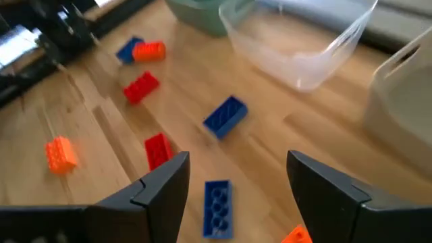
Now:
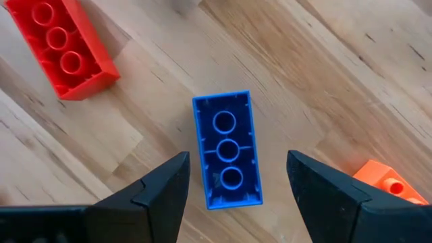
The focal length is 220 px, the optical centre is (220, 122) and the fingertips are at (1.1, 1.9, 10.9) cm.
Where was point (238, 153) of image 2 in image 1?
[221, 210]
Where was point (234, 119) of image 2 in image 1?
[220, 191]
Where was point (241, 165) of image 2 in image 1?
[222, 216]
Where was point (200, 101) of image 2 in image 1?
[208, 183]
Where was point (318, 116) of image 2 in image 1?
[269, 198]
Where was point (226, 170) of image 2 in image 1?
[214, 218]
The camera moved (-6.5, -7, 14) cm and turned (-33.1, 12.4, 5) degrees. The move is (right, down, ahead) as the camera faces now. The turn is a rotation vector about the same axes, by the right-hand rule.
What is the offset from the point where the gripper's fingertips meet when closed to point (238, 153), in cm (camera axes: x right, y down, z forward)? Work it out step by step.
Same point in image 1: (221, 210)
Lens distortion: small
With the camera's turn undone = (221, 210) rotated by (33.1, -12.4, -5) degrees = (175, 80)
Disparity in y = 80 - 153 = -73 px
Pixels from centre = 80 - 122 = -42 px
Depth = (focal length * move down - pixels from centre * move ahead) / disparity = (220 * (-7) - (-42) * 14) / (-73) = (-1540 - (-588)) / (-73) = -952 / (-73) = 13.0 cm
Right of the camera = (x - centre x) * depth / focal length = (238 - 220) * 13.0 / 220 = 1.1 cm
Down from the camera = (y - centre y) * depth / focal length = (153 - 122) * 13.0 / 220 = 1.8 cm
From the fingertips = (right, down, depth) - fingertips = (1.1, 1.8, 13.0) - (1.1, 1.9, 10.9) = (0.0, -0.1, 2.1) cm
Would closing now pinch that exact spot? no
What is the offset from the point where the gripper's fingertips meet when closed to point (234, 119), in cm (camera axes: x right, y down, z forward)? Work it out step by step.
Same point in image 1: (220, 191)
Lens distortion: small
With the camera's turn undone = (220, 191) rotated by (33.1, -12.4, -5) degrees = (171, 62)
Disparity in x = 171 - 234 = -63 px
Pixels from centre = 171 - 220 = -49 px
Depth = (focal length * move right - pixels from centre * move ahead) / disparity = (220 * (-6.5) - (-49) * 14) / (-63) = (-1430 - (-686)) / (-63) = -744 / (-63) = 11.8 cm
Right of the camera = (x - centre x) * depth / focal length = (234 - 220) * 11.8 / 220 = 0.8 cm
Down from the camera = (y - centre y) * depth / focal length = (119 - 122) * 11.8 / 220 = -0.2 cm
From the fingertips = (right, down, depth) - fingertips = (0.8, -0.2, 11.8) - (1.1, 1.9, 10.9) = (-0.3, -2.1, 0.9) cm
Would closing now pinch that exact spot? no
